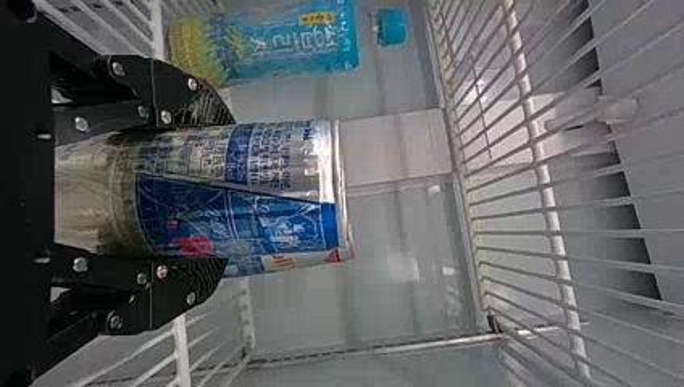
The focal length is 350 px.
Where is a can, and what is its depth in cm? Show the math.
Pixel: (226, 192)
Edges: (196, 131), (205, 255)
Apparent size = √((205 − 196)² + (255 − 131)²) = 124 px
Real size ≈ 4.8 cm
Distance = focal length × real size ÷ apparent size = 350 × 4.8 ÷ 124 = 13.5 cm
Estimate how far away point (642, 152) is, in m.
0.388
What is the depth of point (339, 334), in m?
0.423
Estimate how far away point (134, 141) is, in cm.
13.6
